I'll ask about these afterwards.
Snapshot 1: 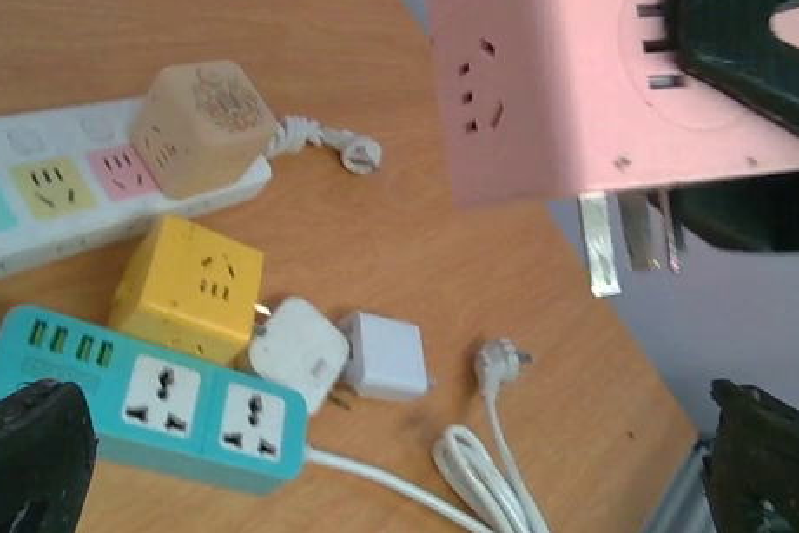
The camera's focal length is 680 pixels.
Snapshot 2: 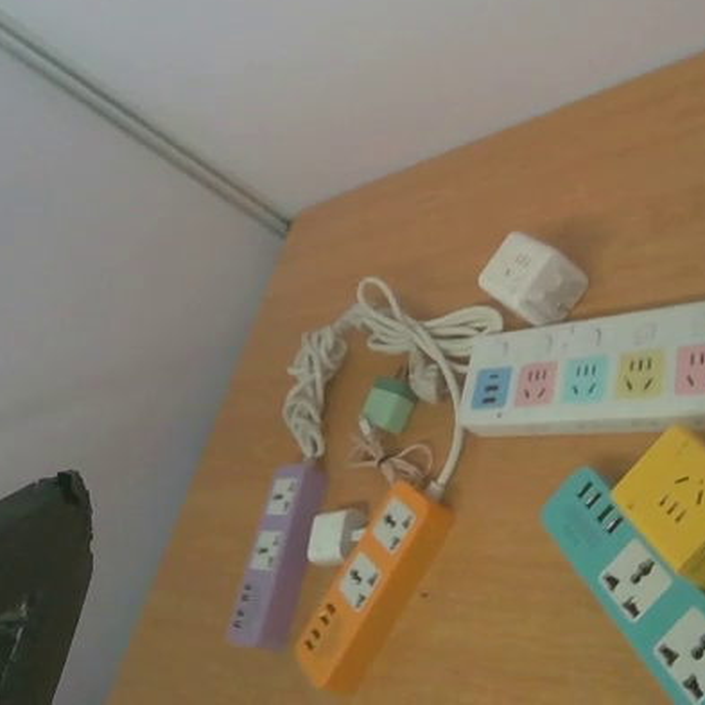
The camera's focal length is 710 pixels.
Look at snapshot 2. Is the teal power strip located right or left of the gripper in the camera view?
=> right
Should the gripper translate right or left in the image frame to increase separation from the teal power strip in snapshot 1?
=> right
